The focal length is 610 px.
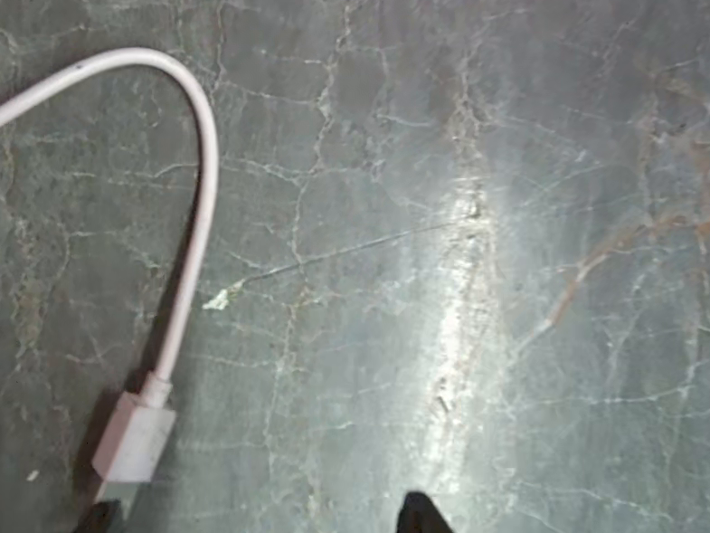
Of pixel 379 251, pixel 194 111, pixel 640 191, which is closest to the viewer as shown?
pixel 194 111

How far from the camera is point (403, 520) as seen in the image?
0.100 m

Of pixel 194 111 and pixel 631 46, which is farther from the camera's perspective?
pixel 631 46

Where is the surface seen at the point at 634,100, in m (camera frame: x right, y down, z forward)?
(0.083, -0.048, 0.195)

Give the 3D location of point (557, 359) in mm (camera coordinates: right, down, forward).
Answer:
(56, 23, 190)

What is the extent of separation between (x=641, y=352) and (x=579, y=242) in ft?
0.114

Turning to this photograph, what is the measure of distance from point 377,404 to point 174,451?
2.21 inches

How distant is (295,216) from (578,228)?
0.275 feet

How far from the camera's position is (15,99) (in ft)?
0.481

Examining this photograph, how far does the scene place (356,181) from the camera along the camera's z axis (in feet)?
0.570

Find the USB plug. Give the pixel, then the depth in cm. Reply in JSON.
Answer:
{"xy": [135, 438], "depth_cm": 15.7}

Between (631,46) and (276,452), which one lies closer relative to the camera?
(276,452)

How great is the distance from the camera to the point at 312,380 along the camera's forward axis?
0.564 feet

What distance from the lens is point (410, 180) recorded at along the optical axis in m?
0.178

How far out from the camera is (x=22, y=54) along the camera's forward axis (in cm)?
14.8

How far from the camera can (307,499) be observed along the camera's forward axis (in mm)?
172

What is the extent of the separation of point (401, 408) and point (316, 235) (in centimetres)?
5.0

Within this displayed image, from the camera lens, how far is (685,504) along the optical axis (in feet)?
0.660
